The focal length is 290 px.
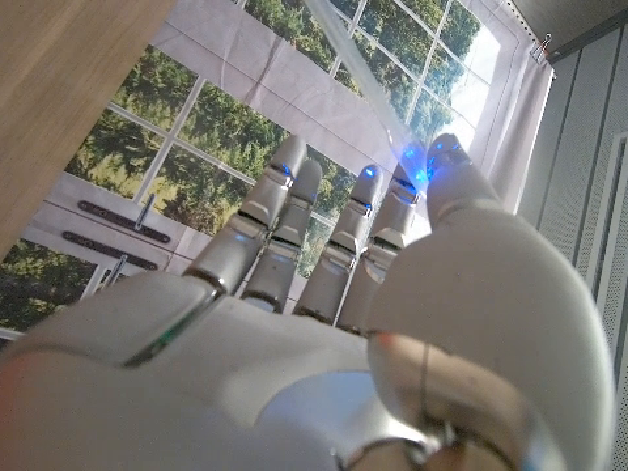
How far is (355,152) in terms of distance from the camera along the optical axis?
0.628 metres

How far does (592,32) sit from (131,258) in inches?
99.33

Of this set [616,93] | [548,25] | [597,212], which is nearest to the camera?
[597,212]

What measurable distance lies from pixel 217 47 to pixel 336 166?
0.935 ft

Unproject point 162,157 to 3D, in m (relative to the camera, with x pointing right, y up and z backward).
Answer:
(-0.241, 0.117, -0.521)

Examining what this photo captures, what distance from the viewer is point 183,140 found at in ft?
1.745

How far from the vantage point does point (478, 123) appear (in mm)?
739

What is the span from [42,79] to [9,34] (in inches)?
2.50

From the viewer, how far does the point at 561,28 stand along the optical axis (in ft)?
5.572

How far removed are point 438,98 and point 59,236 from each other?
77.9cm

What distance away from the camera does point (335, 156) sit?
61.4cm

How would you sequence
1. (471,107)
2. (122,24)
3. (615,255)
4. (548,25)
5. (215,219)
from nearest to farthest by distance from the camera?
(122,24), (215,219), (471,107), (615,255), (548,25)

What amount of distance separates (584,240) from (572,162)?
0.427 m

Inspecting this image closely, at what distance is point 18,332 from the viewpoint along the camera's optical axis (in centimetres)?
45.8

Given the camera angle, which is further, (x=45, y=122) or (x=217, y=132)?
(x=217, y=132)

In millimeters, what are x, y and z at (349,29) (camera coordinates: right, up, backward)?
(83, 414, -646)

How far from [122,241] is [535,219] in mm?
1670

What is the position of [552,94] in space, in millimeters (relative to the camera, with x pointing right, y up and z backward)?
(1451, 792, -1618)

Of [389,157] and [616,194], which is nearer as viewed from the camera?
[389,157]

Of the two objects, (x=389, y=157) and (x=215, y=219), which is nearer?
(x=215, y=219)

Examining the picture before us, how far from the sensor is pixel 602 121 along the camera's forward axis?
128.5 cm

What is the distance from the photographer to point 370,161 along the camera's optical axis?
2.092 feet

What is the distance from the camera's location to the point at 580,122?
138.5cm
